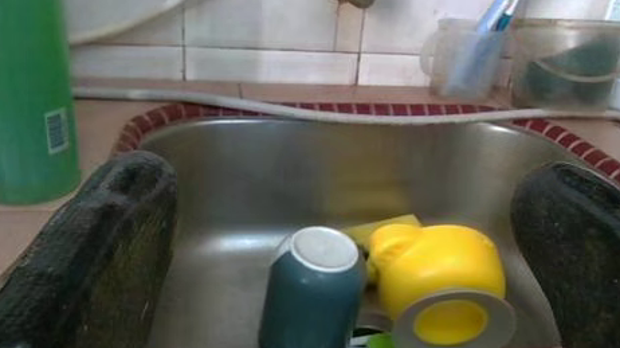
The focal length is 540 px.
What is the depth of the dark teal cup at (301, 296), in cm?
41.6
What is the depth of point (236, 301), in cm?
48.6
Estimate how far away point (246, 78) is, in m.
0.581
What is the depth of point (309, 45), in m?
0.583
